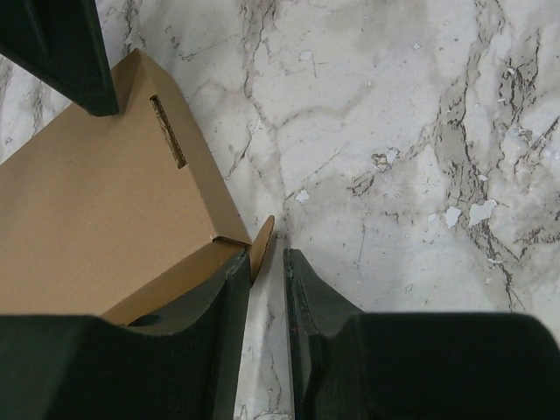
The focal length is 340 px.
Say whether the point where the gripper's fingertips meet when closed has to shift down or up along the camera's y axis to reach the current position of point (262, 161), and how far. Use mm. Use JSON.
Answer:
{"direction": "up", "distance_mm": 47}

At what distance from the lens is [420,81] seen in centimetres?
16.3

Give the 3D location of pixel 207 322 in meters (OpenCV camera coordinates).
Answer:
(-0.016, 0.023, 0.074)

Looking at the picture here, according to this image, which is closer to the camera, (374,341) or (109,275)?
(374,341)

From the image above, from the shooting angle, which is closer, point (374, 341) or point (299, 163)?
point (374, 341)

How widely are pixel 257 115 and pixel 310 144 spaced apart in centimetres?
3.9

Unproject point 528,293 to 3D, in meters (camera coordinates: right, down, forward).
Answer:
(0.092, 0.030, 0.127)

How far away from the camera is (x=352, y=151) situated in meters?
0.167

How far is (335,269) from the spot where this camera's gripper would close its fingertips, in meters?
0.032

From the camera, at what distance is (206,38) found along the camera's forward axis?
0.736 ft

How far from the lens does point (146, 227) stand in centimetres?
15.8

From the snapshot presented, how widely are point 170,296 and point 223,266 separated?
0.177 ft

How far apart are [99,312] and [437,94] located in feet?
0.611

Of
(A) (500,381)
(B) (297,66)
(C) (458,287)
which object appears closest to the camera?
(A) (500,381)

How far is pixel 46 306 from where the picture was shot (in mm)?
169

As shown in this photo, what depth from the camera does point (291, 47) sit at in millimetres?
197

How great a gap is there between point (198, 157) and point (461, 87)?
0.130m

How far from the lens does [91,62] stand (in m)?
0.160

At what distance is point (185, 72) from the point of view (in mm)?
224

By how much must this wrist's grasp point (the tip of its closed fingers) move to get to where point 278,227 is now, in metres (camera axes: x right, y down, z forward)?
(0.005, -0.012, 0.022)

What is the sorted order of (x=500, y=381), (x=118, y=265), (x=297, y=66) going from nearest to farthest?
(x=500, y=381) < (x=118, y=265) < (x=297, y=66)

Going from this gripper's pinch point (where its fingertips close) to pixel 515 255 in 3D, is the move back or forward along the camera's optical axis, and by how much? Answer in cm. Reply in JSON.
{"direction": "back", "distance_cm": 1.8}

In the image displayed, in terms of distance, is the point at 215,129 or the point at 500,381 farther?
the point at 215,129

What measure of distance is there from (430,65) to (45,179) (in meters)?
0.215

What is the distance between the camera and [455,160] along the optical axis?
0.148 m

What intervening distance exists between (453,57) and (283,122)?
88 mm

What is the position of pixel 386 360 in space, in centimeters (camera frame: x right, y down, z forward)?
(0.9, 1.3, 3.1)
